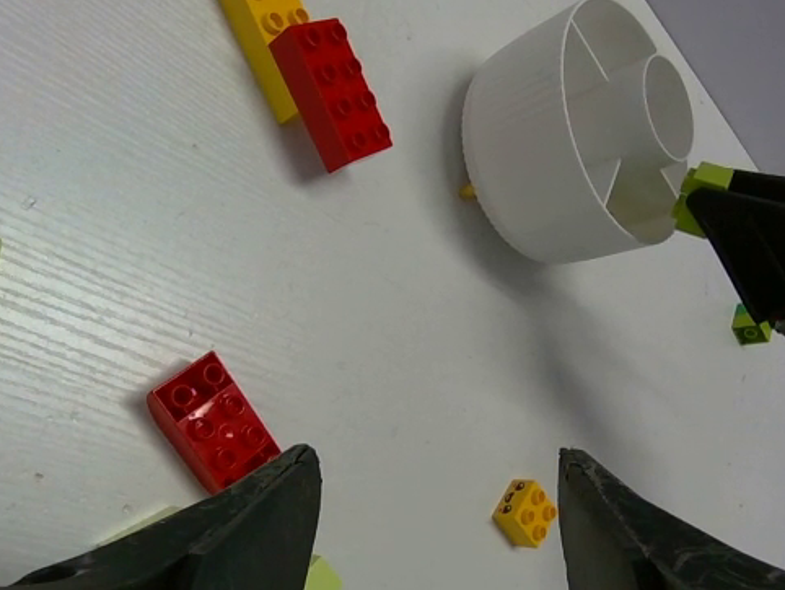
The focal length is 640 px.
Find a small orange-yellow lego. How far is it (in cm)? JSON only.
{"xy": [526, 510], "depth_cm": 40.5}
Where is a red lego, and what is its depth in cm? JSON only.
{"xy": [215, 421], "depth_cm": 26.7}
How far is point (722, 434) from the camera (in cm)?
67.4
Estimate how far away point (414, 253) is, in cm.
37.9
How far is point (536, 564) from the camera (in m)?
0.438
